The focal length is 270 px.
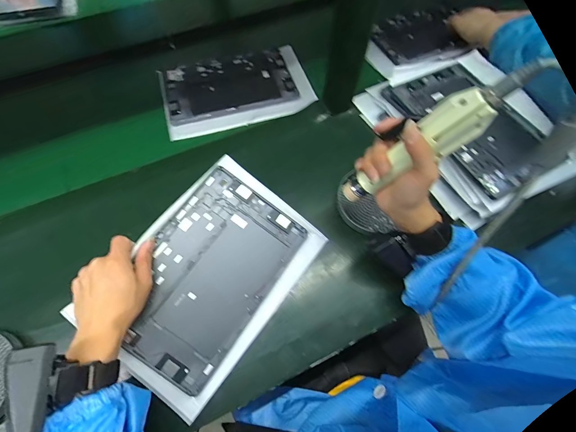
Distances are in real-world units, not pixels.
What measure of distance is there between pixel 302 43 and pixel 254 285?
0.670m

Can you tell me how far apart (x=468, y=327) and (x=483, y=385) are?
0.063m

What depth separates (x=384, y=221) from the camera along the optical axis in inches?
14.93

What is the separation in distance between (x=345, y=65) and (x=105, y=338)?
505 millimetres

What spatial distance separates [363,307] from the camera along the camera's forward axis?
380 mm

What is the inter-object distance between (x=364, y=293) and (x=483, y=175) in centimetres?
25.6

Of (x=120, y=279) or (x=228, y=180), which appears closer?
(x=120, y=279)

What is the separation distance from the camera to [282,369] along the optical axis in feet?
1.159

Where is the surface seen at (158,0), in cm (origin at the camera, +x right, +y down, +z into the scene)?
(-43.3, -72.2, 91.3)

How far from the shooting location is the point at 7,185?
568mm

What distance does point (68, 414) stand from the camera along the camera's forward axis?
0.239 meters

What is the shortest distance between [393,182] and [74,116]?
2.397 feet

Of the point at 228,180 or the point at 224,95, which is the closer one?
the point at 228,180

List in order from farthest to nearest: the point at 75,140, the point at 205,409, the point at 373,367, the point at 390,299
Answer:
the point at 75,140 > the point at 373,367 > the point at 390,299 > the point at 205,409

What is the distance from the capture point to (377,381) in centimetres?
40.1

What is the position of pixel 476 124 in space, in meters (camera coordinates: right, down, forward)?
(0.168, -0.081, 0.243)

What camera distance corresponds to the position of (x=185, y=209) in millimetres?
380

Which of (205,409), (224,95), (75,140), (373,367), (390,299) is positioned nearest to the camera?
(205,409)

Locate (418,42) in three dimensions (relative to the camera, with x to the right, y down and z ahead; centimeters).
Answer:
(31.3, -41.6, 65.3)

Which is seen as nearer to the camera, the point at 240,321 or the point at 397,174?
the point at 397,174

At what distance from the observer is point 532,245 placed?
539 mm

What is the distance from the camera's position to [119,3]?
2.974 ft

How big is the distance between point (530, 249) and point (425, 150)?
470 millimetres
